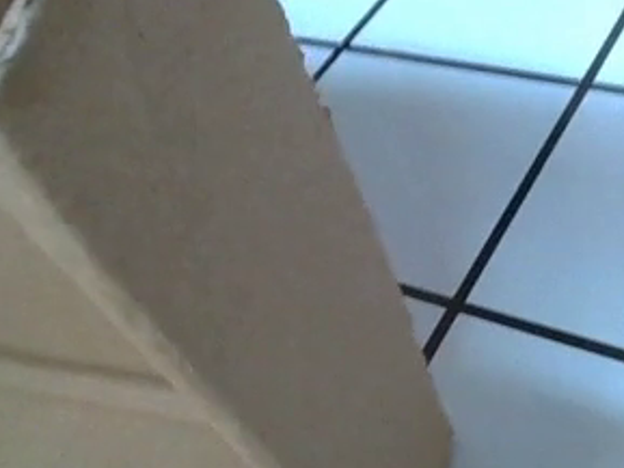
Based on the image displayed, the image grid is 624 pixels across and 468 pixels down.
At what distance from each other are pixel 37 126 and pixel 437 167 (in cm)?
20.9

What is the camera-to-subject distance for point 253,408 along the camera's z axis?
4.40 inches

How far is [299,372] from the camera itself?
124 millimetres

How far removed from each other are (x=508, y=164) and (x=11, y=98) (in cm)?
21.2

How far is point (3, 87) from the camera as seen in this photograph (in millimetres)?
72

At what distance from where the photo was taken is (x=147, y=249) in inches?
3.57

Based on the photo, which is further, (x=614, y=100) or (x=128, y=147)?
(x=614, y=100)

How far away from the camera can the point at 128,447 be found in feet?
0.764

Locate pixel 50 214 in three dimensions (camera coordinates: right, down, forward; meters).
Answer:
(-0.023, -0.002, 0.078)

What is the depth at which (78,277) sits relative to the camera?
0.084 metres

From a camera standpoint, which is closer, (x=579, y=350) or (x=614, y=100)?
(x=579, y=350)

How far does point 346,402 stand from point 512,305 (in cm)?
10.0

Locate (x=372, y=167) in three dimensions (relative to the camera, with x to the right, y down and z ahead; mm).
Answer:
(20, -22, 283)

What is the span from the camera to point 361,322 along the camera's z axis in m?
0.147

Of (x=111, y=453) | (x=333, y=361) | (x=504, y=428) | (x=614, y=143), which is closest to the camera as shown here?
(x=333, y=361)

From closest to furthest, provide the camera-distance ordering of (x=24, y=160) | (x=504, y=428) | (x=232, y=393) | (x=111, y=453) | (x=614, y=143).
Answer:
(x=24, y=160) < (x=232, y=393) < (x=504, y=428) < (x=111, y=453) < (x=614, y=143)

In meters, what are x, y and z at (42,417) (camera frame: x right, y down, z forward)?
(-0.076, 0.052, 0.249)

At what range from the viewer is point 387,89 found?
0.310 meters

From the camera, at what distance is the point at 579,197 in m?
0.248

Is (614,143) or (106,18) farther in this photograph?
(614,143)

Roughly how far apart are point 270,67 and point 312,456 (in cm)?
5.8

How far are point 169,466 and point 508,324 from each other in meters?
0.096

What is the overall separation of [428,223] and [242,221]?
15.6 centimetres
